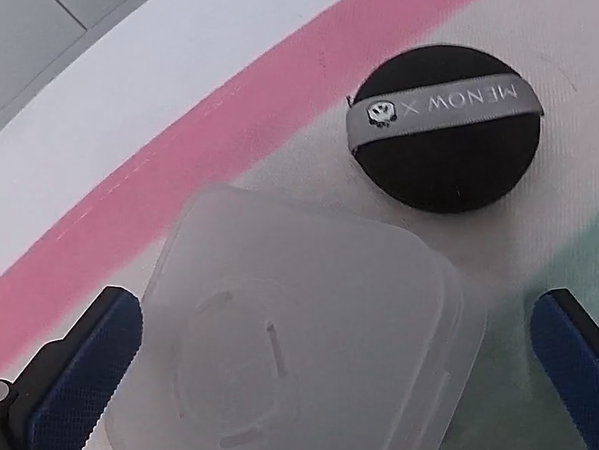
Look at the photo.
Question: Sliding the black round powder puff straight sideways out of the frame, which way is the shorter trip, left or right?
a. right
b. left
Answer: a

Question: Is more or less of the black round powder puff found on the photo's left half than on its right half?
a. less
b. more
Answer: a

